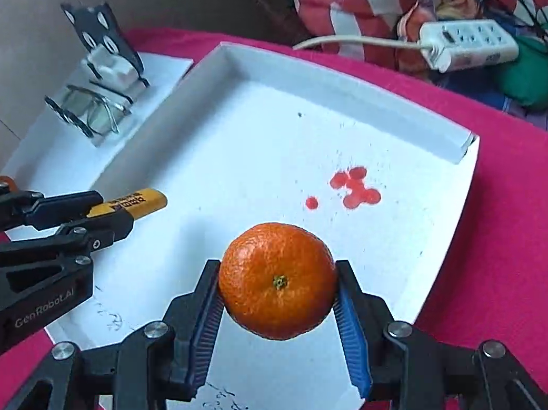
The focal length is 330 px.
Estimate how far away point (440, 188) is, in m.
0.23
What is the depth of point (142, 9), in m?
0.44
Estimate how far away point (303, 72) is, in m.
0.28
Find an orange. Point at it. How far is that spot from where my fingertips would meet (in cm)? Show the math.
Where the fingertips would meet: at (280, 272), depth ≈ 12.9 cm
Orange: at (279, 270), depth ≈ 9.9 cm
Ahead = object depth − fingertip depth = 9.9 − 12.9 = -3.0 cm
Right of the fingertips ≈ -0.1 cm
Down from the fingertips ≈ -0.9 cm
Straight-line distance = √(ahead² + right² + down²) = √((-3.0)² + (-0.1)² + (-0.9)²) = 3.1 cm
